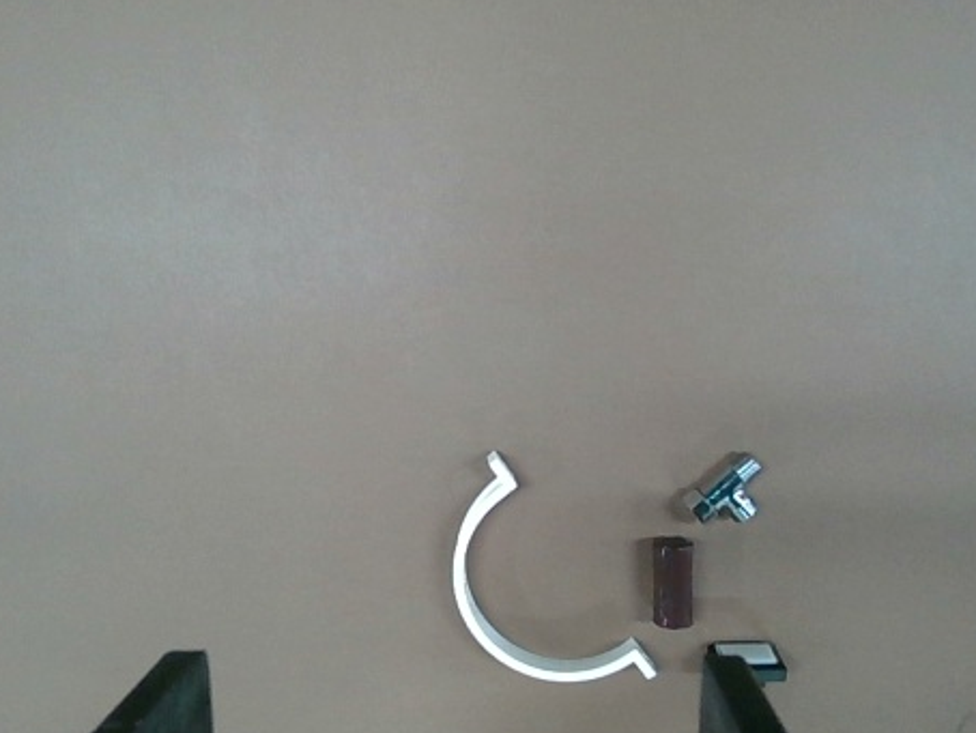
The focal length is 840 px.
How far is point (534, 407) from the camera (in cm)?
60.9
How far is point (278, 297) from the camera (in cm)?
60.3
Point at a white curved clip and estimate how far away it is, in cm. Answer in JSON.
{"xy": [560, 669], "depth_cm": 61.3}
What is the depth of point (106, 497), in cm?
62.0
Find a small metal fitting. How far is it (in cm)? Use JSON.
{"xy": [723, 497], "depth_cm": 59.4}
